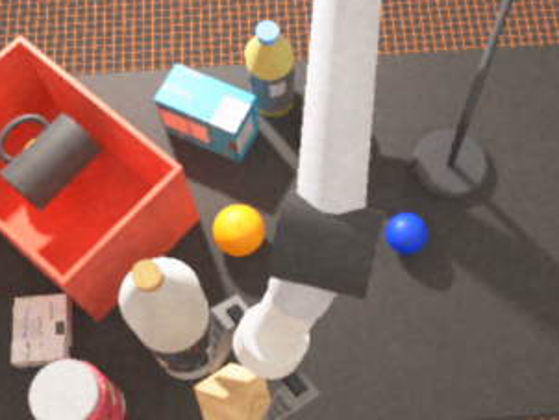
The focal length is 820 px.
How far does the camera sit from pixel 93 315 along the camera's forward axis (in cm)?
109.7

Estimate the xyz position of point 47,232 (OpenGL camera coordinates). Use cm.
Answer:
(-33.0, -3.2, -117.5)

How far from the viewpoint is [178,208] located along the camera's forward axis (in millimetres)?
1093

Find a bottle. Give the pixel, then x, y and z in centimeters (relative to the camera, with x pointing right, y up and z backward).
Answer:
(169, 315), at (-11.5, -11.0, -85.9)

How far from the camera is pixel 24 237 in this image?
1.173 metres

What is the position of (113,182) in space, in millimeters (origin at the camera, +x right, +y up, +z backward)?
(-241, 40, -1202)

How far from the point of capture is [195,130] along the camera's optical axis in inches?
46.43

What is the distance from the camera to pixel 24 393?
1.090 m

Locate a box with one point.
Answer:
(208,113)

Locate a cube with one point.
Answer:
(234, 402)

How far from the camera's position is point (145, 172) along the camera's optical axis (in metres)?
1.170

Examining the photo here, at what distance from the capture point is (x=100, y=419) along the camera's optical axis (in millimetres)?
974

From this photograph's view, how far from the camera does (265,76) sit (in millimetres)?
1135
